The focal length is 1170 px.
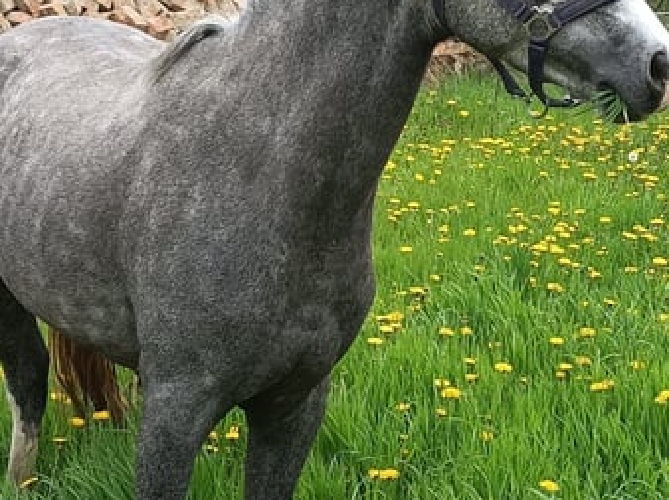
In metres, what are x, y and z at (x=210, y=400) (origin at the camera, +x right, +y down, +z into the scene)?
(-0.26, 0.31, 2.47)

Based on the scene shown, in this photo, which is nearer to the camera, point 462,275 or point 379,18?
point 379,18

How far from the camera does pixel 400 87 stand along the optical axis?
2.31 meters

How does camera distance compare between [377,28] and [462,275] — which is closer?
[377,28]

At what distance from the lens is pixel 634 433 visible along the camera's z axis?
11.6ft

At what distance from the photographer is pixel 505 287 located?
4.72 metres

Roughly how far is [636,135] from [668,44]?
592 cm

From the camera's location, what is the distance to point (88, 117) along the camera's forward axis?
292 cm

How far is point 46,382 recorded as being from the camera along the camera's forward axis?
3.68m

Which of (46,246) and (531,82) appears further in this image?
(46,246)

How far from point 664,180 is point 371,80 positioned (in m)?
4.60

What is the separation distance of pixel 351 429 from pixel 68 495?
853 mm

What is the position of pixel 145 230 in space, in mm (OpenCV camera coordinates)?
(-406, -44, 2528)

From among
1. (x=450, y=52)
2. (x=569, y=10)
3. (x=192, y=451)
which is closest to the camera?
(x=569, y=10)

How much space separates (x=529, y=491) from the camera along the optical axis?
309 centimetres

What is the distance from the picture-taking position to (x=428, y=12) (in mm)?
2201

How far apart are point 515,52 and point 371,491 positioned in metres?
1.58

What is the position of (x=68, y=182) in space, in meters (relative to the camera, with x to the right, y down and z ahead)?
(-0.64, -0.16, 2.82)

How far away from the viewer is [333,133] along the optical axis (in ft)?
7.64

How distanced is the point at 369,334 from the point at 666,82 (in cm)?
243

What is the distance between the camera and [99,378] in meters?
3.76

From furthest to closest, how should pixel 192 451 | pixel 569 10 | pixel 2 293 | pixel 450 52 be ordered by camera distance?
1. pixel 450 52
2. pixel 2 293
3. pixel 192 451
4. pixel 569 10

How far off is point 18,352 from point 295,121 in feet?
5.49
